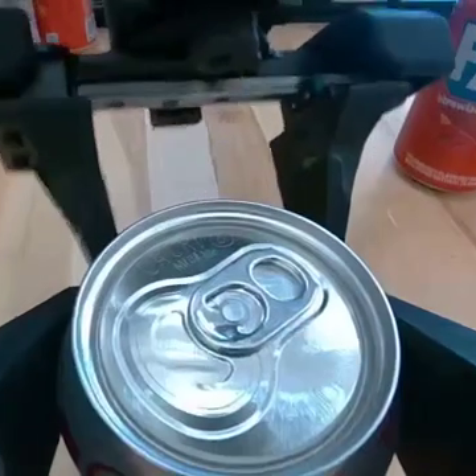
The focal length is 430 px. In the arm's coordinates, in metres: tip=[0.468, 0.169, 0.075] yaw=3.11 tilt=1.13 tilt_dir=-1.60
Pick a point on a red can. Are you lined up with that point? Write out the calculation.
Red can: at (61, 20)
Going straight down, the gripper lands at: (224, 310)
Gap right in the picture ~ -0.120 m
Gap up in the picture ~ 0.339 m
Picture right, in the arm's axes = (cos(yaw), sin(yaw)) = (cos(3.11), sin(3.11)) = (-1.000, 0.032)
Picture up, in the arm's axes = (-sin(yaw), cos(yaw)) = (-0.032, -1.000)
Move = gap right * picture right + gap up * picture up = -0.120 * (-1.000, 0.032) + 0.339 * (-0.032, -1.000) = (0.109, -0.343) m
Goal = tip + move = (0.468, 0.169) + (0.109, -0.343) = (0.577, -0.174) m
Length of the move = sqrt(0.109**2 + (-0.343)**2) = 0.360 m
Lined up (within 0.02 m)? 0.360 >= 0.02, so no
